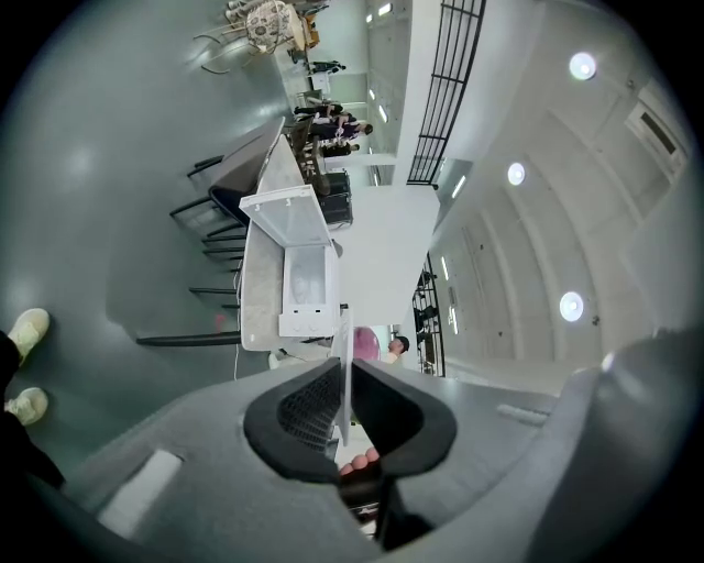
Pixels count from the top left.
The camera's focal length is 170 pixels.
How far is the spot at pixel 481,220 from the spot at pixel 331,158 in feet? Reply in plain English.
About 19 feet, straight-line.
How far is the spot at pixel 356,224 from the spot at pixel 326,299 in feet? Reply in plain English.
About 12 feet, straight-line.
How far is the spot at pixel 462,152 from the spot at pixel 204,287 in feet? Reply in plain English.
About 20 feet, straight-line.
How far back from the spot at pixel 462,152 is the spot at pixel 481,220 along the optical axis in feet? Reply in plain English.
About 6 feet further away.
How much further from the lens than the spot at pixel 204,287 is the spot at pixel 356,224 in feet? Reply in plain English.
About 11 feet.
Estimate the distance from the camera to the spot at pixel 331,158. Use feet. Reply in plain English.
About 13 feet.
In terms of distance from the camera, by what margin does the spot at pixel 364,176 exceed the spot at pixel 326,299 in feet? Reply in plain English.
Close to 19 feet.
